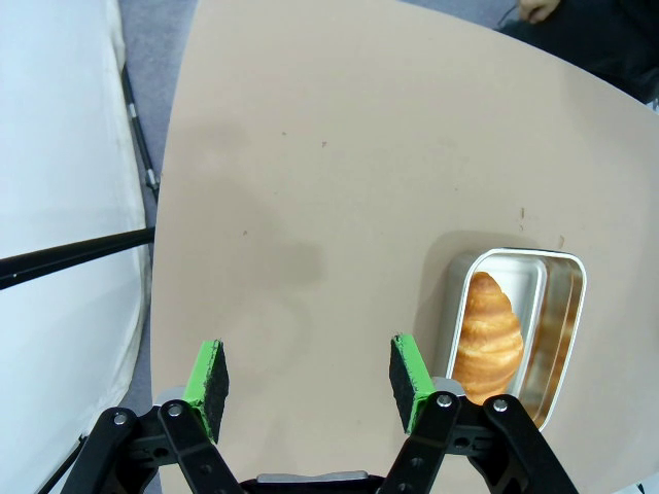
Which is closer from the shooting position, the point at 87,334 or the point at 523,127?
the point at 523,127

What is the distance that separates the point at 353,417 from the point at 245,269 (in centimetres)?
17.3

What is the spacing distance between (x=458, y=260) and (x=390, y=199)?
81mm

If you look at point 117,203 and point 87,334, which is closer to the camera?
point 87,334

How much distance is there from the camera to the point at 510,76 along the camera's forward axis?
0.296m

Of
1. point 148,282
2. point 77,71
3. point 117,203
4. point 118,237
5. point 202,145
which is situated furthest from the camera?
point 148,282

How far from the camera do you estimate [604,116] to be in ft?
1.001

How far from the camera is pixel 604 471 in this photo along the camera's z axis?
378mm

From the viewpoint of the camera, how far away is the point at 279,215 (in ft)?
0.992

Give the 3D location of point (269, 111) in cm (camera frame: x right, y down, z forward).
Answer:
(-4.3, -11.8, 29.0)

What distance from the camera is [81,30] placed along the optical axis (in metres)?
0.909

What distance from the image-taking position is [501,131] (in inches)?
11.90

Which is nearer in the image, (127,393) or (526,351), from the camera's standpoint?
(526,351)

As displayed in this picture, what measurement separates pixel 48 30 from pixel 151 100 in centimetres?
52.6

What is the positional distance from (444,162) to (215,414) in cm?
27.1

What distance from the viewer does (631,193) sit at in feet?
1.045

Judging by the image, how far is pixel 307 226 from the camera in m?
0.305

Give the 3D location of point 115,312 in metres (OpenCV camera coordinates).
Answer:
(-0.708, 0.197, 1.144)

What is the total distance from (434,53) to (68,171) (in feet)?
3.325

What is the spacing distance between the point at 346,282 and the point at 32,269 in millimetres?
469

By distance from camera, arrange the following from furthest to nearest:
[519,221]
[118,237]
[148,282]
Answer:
[148,282]
[118,237]
[519,221]

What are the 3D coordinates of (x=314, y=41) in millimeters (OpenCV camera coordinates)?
(-6, -182, 284)

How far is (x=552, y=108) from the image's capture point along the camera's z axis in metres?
0.302
